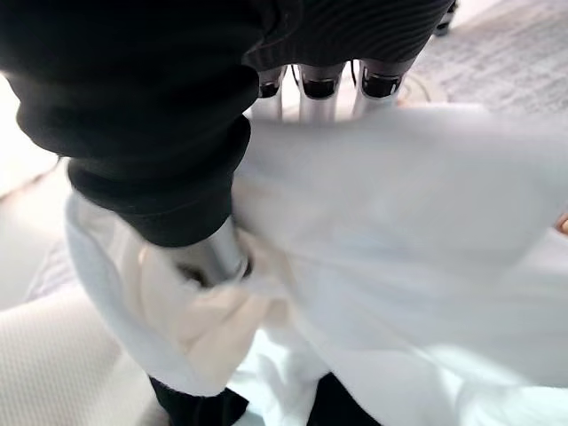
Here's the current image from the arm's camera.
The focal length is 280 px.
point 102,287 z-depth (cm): 9.7
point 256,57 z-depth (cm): 9.1
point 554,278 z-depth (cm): 11.6
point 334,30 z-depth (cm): 8.2
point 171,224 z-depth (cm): 6.7
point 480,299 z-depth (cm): 11.9
